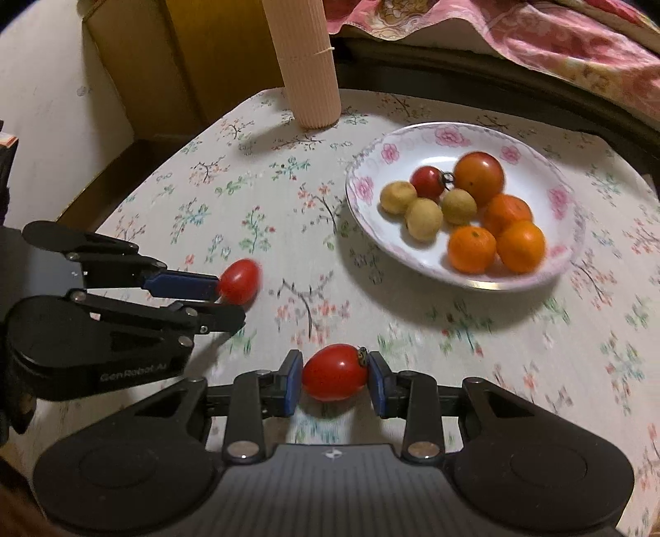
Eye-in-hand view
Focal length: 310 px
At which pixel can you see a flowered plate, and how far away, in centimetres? (569, 198), 18.1 cm
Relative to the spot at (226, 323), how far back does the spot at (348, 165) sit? 10.2 cm.
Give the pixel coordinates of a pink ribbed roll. (305, 62)
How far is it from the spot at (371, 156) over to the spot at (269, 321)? 15.6 cm.
